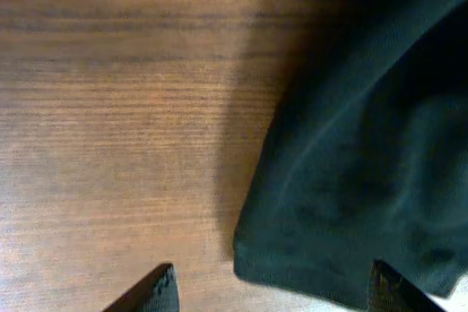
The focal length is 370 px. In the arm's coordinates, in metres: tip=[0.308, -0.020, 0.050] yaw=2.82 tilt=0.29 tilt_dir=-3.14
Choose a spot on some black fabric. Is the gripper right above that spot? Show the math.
Black fabric: pixel (467, 104)
Where the gripper would land: (232, 180)
Gap right in the picture ≈ 0.100 m
Gap up in the picture ≈ 0.029 m
Picture right, in the arm's axes = (cos(yaw), sin(yaw)) = (cos(2.82), sin(2.82)) = (-0.949, 0.316)
Picture up, in the arm's axes = (-sin(yaw), cos(yaw)) = (-0.316, -0.949)
Move = gap right × picture right + gap up × picture up = 0.100 × (-0.949, 0.316) + 0.029 × (-0.316, -0.949) = (-0.104, 0.004) m
Goal = tip + move = (0.308, -0.020) + (-0.104, 0.004) = (0.204, -0.016) m
Length of the move = √((-0.104)² + 0.004²) = 0.104 m
Lined up (within 0.02 m)? 0.104 ≥ 0.02, so no
